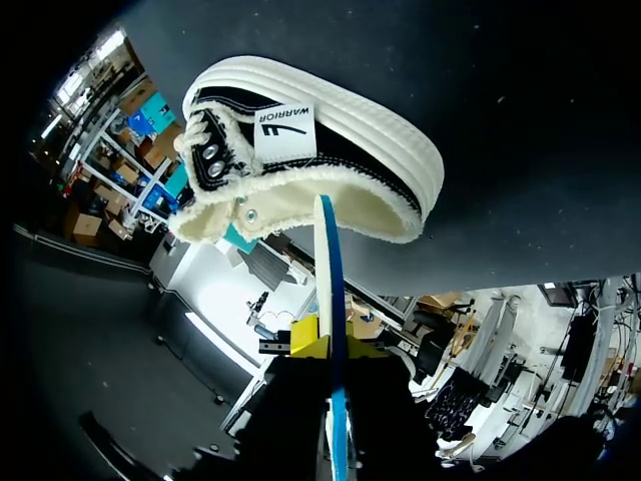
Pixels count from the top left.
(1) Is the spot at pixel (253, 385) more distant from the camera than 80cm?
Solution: Yes.
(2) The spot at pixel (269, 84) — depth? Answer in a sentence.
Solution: It's 9.9cm away.
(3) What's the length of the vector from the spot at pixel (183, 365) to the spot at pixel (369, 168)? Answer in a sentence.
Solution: I get 437.9cm.
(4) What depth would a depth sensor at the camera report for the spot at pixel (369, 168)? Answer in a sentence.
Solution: It's roughly 9.9cm from the lens.
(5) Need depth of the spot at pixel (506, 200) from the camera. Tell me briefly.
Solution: Around 9.5cm.
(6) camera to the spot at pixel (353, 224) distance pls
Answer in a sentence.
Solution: The spot at pixel (353, 224) sits about 15.7cm away.
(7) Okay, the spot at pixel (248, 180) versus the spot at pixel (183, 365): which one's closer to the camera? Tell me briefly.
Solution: Looks like the spot at pixel (248, 180).
